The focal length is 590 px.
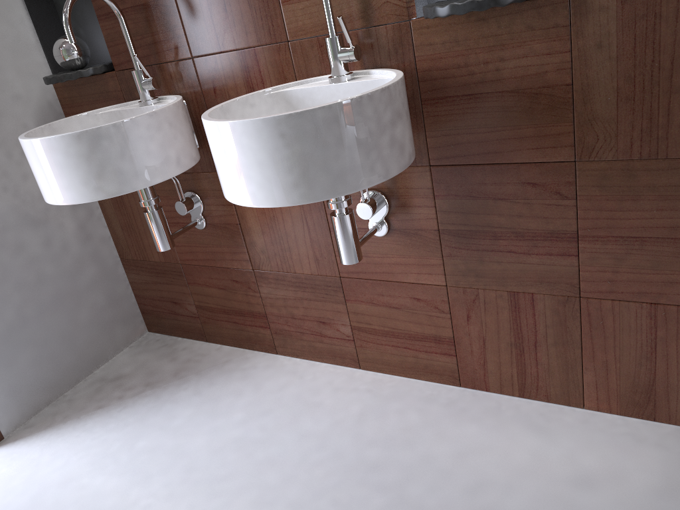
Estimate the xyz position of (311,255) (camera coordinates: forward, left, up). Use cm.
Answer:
(167, 8, 0)

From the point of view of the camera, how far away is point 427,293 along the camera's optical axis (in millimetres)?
1523

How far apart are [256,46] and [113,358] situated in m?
1.28

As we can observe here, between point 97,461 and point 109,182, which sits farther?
point 97,461

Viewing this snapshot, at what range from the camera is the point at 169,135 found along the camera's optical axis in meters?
1.45

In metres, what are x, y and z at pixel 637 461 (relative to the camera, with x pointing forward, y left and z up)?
(1.27, -0.64, -0.45)

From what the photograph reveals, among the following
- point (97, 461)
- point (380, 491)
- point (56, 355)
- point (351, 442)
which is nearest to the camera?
point (380, 491)

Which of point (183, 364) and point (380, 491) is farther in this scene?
point (183, 364)

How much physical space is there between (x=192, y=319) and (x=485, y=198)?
3.93 ft

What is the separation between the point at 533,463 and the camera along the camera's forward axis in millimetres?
1325

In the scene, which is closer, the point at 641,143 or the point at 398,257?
the point at 641,143

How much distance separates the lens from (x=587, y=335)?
1351 millimetres

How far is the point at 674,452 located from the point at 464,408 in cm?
48

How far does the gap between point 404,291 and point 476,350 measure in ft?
0.79

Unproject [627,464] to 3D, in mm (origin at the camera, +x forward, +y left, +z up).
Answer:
(1273, -621, -453)

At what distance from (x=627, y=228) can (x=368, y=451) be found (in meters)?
0.79

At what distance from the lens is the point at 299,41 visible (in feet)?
4.53

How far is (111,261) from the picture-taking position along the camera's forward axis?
83.4 inches

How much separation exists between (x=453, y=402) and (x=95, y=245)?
4.35 feet

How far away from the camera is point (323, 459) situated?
57.8 inches

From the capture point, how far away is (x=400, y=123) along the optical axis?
1.12 m

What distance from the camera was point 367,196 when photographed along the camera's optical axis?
1.43m

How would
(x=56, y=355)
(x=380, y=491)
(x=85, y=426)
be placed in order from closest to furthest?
1. (x=380, y=491)
2. (x=85, y=426)
3. (x=56, y=355)
